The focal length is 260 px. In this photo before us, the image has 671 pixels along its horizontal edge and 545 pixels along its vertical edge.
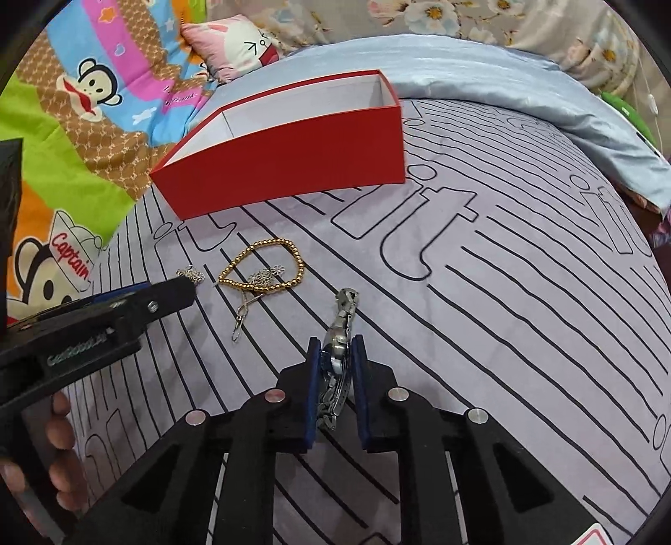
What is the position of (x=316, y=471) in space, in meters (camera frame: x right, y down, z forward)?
(-0.010, 0.088, 0.097)

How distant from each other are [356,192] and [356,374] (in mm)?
148

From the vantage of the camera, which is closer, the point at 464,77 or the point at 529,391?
the point at 529,391

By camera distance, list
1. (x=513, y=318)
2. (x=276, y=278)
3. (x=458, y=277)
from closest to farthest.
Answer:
(x=513, y=318), (x=458, y=277), (x=276, y=278)

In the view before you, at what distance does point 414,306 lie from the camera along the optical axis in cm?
13.5

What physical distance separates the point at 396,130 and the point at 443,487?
0.617ft

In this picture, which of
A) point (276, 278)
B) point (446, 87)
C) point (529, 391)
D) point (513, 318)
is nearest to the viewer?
point (529, 391)

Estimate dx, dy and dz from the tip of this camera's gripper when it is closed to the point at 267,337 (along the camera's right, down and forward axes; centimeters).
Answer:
(-4.1, -0.5, 1.3)

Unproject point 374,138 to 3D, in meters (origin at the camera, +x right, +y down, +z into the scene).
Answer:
(0.026, -0.100, 0.160)

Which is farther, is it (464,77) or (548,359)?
(464,77)

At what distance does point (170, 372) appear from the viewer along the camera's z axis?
139mm

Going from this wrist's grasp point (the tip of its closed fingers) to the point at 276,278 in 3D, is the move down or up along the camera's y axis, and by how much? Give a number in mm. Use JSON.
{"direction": "up", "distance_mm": 38}

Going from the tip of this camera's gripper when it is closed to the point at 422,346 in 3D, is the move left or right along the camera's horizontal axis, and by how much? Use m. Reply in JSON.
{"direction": "right", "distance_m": 0.041}

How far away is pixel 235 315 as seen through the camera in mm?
155

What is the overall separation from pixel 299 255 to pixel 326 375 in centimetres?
8.3

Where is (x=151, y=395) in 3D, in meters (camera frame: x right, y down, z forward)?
(-0.126, 0.077, 0.130)

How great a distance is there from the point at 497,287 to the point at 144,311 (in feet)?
0.609

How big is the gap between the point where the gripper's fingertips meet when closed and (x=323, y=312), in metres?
0.026

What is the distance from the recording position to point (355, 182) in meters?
0.195

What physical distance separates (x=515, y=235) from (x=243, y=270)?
0.189 meters

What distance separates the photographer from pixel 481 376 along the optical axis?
0.105 meters

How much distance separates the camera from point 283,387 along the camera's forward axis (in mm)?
81

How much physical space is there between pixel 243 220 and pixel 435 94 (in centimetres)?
33.3

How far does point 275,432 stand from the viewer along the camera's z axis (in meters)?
0.062

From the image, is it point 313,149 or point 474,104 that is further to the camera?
point 474,104

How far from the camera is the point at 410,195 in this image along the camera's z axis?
0.182 meters

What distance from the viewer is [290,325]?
0.471ft
